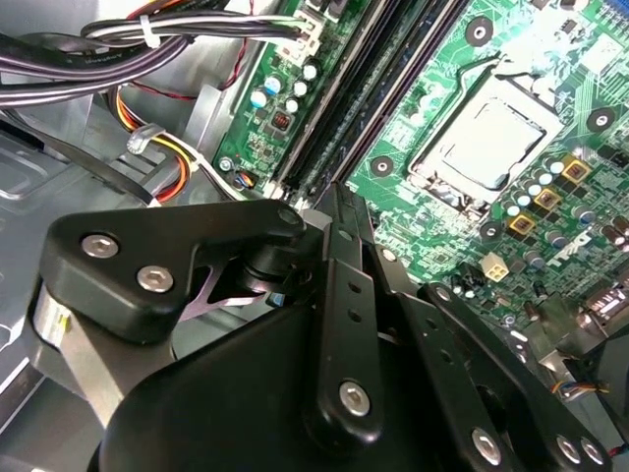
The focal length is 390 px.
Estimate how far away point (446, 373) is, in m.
0.079
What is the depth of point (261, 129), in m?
0.204
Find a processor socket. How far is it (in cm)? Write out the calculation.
Pixel: (501, 127)
Endpoints: (449, 114), (522, 171)
Size in the image = √((522 − 449)² + (171 − 114)²) = 93 px
Actual size ≈ 4.8 cm
Distance = focal length × actual size ÷ size in the image = 390 × 4.8 ÷ 93 = 20.1 cm
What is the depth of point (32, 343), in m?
0.081
